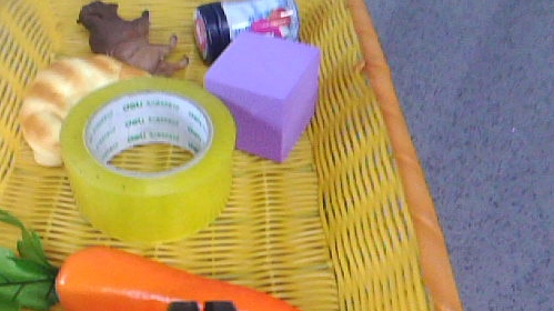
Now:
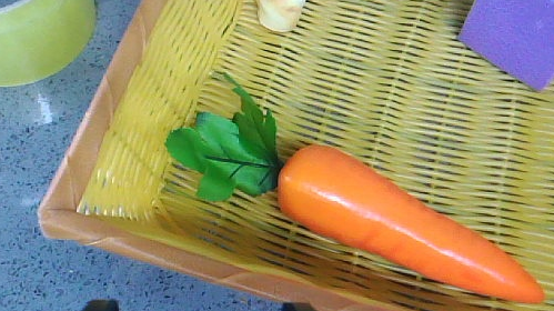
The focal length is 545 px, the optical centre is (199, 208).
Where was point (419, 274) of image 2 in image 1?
out of view
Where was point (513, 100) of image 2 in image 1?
[264, 174]
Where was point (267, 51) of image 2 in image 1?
[47, 183]
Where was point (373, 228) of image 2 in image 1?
[151, 306]
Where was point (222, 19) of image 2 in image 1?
out of view
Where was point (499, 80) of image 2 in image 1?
[250, 162]
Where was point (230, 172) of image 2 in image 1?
[12, 295]
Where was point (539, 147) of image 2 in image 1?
[292, 205]
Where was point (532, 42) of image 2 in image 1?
[257, 125]
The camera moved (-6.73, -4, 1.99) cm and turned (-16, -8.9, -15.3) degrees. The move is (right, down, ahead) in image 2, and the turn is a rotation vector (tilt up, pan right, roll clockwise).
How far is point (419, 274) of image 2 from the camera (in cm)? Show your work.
Match in image 1: out of view, so can't triangulate
Depth by eye ~ 27.8 cm
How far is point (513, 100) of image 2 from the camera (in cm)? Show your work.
Match in image 1: (264, 174)
Lens distortion: small
Without the rotation = (264, 174) rotated by (16, 8.9, 15.3) degrees = (387, 45)
Parallax in x = 387 - 513 = -126 px
Pixels from centre = 387 - 199 = 188 px
Depth = (focal length * move right - pixels from centre * move ahead) / parallax = (545 * (-6.73) - 188 * 1.99) / (-126) = (-3667.85 - 374.12) / (-126) = -4041.97 / (-126) = 32.1 cm
